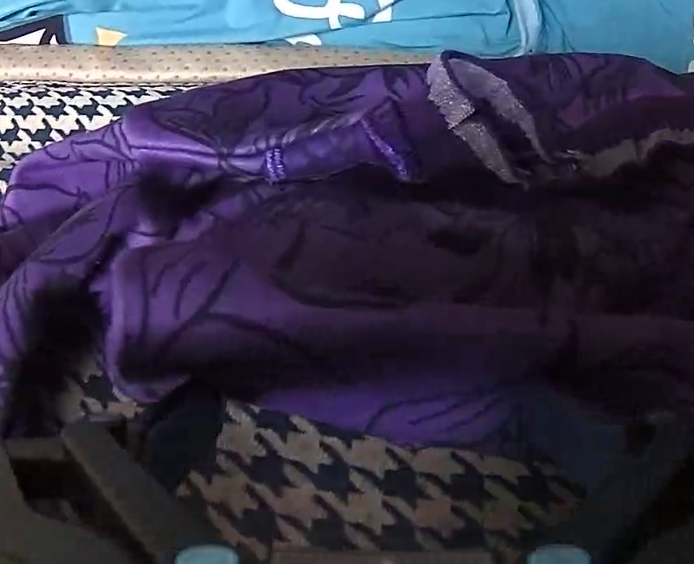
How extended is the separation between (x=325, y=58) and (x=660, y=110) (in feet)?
0.711

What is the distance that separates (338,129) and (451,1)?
200 mm

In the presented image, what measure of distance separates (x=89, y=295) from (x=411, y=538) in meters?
0.151

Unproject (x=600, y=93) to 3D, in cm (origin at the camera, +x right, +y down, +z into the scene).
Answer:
(11.4, -8.4, 24.1)

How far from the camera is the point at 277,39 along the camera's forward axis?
14.63 inches

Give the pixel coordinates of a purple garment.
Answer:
(450, 254)

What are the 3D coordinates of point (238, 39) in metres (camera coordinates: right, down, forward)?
(-0.074, -0.159, 0.368)

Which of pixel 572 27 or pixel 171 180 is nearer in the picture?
pixel 171 180

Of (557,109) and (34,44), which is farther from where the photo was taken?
(34,44)

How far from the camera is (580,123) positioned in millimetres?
239

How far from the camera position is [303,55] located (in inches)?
14.37

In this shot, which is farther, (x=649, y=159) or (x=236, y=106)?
(x=236, y=106)

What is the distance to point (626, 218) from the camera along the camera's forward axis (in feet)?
0.674

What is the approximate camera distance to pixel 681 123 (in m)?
0.213

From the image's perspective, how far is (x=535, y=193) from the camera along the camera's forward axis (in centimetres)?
21.9

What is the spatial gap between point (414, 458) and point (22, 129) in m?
0.298

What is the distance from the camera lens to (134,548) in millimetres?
65

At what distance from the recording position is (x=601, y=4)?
349 millimetres
